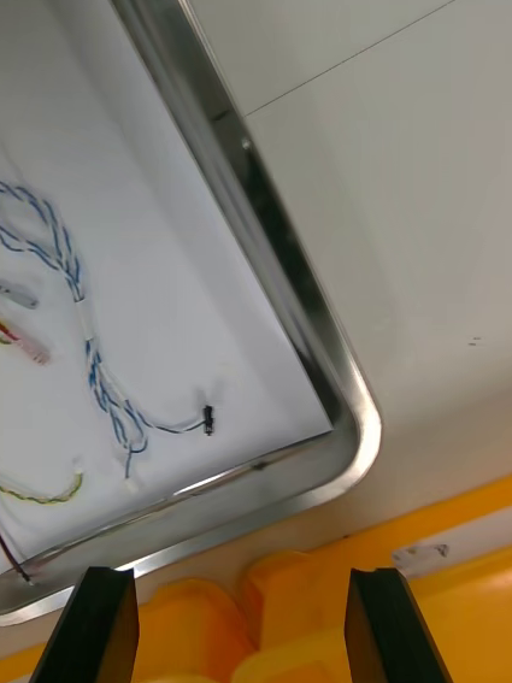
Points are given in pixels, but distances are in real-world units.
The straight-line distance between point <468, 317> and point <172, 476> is 17.1 centimetres.
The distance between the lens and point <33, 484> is 25.5 centimetres.
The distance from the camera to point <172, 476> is 25.4 centimetres.
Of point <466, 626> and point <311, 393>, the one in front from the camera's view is point <311, 393>.
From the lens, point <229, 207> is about 20.8 centimetres away.
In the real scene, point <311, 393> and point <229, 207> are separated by 9.7 centimetres, point to point.
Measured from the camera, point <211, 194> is 20.6 centimetres away.
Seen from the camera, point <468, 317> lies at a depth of 23.1 centimetres.
